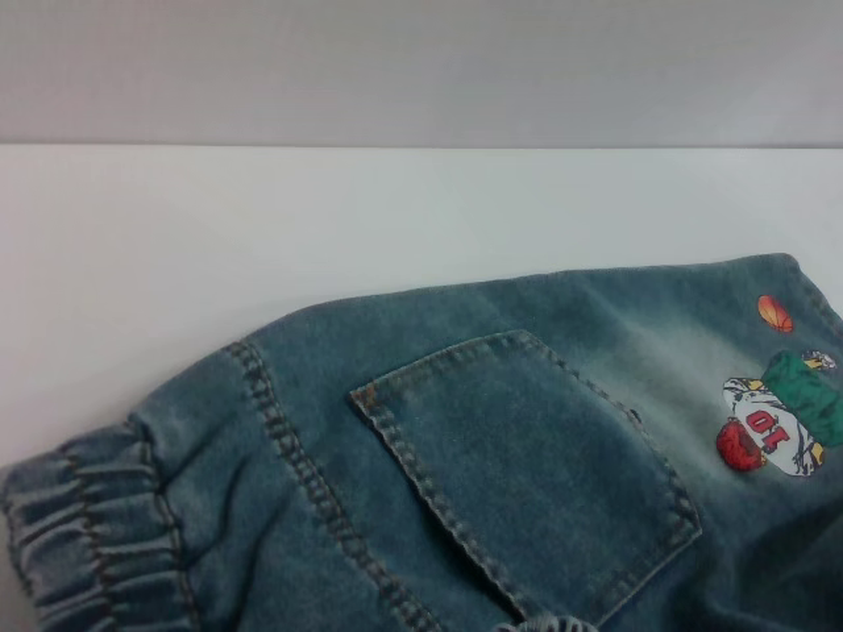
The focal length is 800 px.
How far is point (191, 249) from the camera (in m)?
0.33
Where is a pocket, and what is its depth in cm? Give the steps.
Location: (543, 474)
Endpoints: (439, 351), (638, 587)
Span in pixels = sqrt((638 - 439)^2 + (587 - 351)^2) = 309 px
Real span ≈ 12.0 cm
Distance = focal length * real span / span in pixels = 800 * 12.0 / 309 = 31.1 cm
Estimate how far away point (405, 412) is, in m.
0.31
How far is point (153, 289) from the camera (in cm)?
30.6
